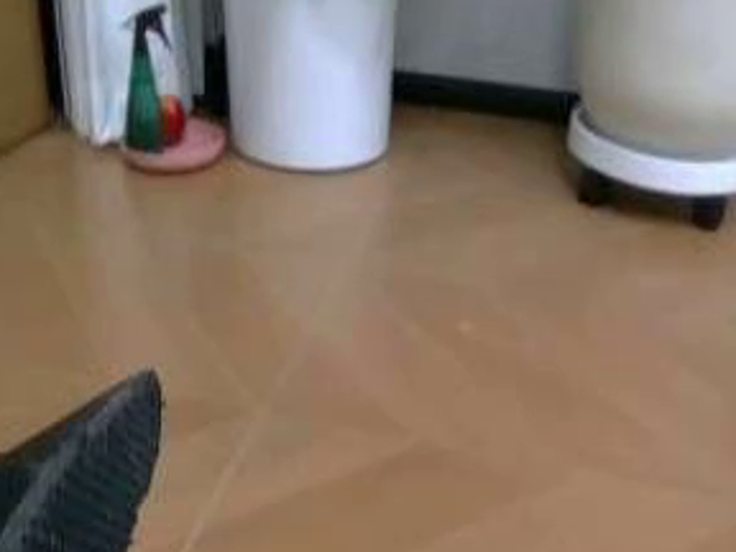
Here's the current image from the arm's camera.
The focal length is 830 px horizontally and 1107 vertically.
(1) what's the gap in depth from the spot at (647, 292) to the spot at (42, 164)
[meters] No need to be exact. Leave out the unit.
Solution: 0.4
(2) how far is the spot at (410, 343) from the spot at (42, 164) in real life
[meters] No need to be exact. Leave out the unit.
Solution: 0.9
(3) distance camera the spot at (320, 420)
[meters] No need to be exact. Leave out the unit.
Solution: 1.1
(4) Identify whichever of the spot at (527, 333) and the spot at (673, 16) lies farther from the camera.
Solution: spot at (673, 16)
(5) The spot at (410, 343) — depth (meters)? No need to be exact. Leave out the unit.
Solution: 1.2
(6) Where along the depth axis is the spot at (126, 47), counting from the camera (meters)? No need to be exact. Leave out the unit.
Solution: 1.8
